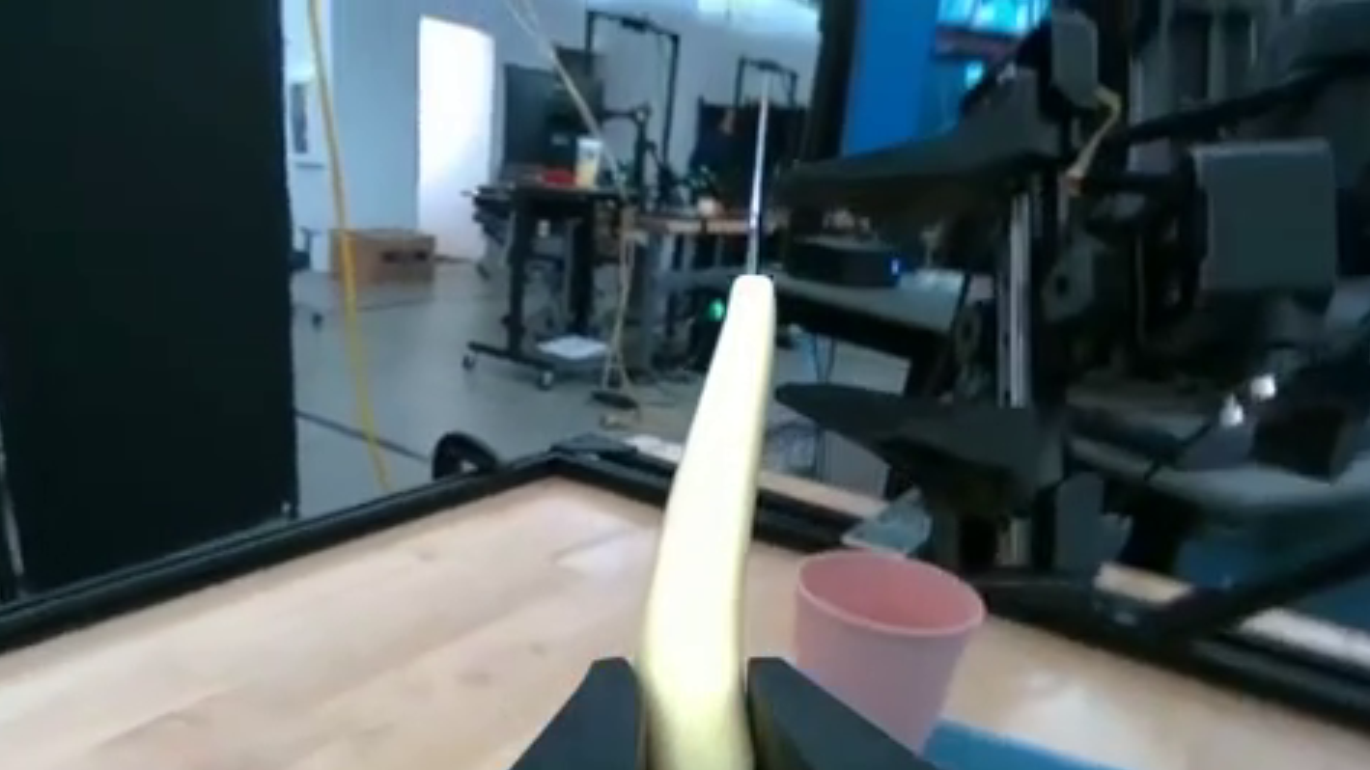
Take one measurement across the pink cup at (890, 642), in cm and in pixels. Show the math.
Physical size ~ 7.0 cm
Edge pixels: (796, 598), (954, 672)
Size in the image = sqrt((954 - 796)**2 + (672 - 598)**2) = 174 px
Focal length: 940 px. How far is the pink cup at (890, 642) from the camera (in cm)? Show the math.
Depth = focal length * physical size / size in the image = 940 * 7.0 / 174 = 37.8 cm
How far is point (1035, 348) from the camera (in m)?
0.302
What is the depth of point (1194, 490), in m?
0.802
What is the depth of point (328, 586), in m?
0.614
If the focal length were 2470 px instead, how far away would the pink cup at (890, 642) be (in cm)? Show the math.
Depth = focal length * physical size / size in the image = 2470 * 7.0 / 174 = 99.4 cm
